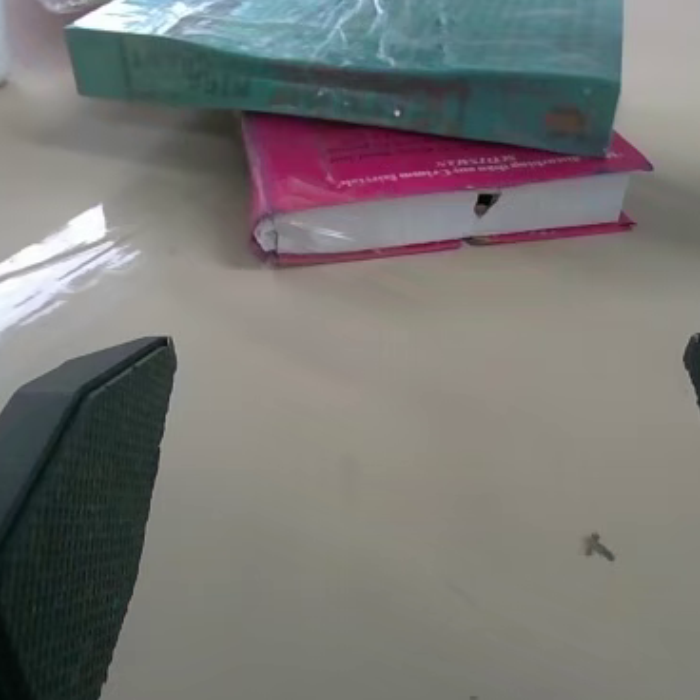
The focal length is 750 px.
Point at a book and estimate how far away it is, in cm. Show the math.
Location: (491, 52)
Edges: (98, 10), (618, 66)
Apparent size = sqrt((618 - 98)**2 + (66 - 10)**2) = 523 px
Real size ~ 22.3 cm
Distance from the camera = focal length * real size / apparent size = 750 * 22.3 / 523 = 32.0 cm
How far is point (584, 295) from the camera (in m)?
0.27
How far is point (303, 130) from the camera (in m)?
0.30
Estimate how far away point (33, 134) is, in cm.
37.3
